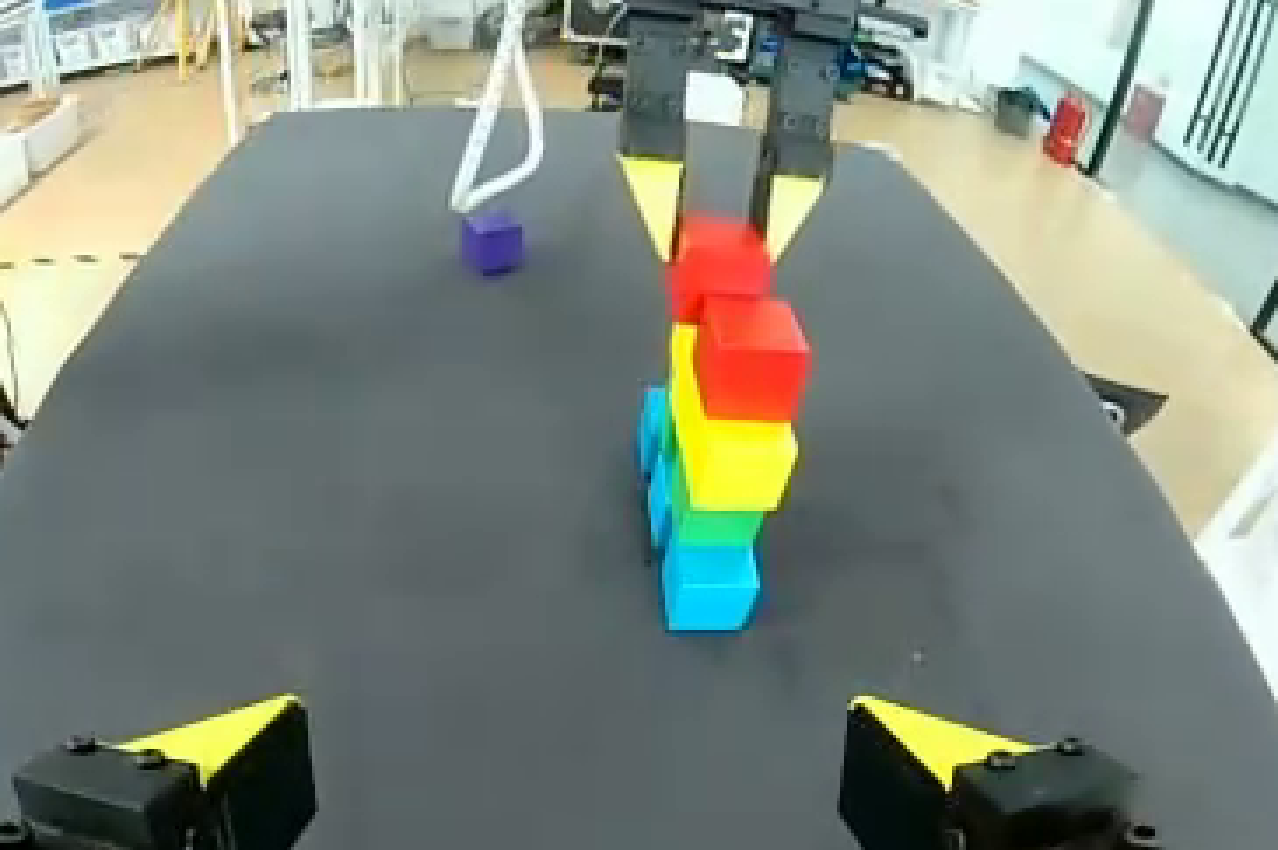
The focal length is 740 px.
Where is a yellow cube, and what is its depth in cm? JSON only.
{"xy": [733, 459], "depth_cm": 23.8}
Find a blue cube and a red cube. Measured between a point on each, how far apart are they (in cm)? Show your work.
Blue cube: at (709, 582), depth ≈ 26.8 cm
Red cube: at (758, 355), depth ≈ 22.5 cm
Gap in the image plane ≈ 7.9 cm
Depth gap = 26.8 - 22.5 = 4.3 cm
Distance = √(gap in the image plane² + depth gap²) = √(7.9² + 4.3²) = 9.0 cm
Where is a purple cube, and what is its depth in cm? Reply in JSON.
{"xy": [491, 232], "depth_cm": 44.2}
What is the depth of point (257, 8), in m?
3.107
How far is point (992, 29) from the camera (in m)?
3.757
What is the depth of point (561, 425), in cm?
36.4
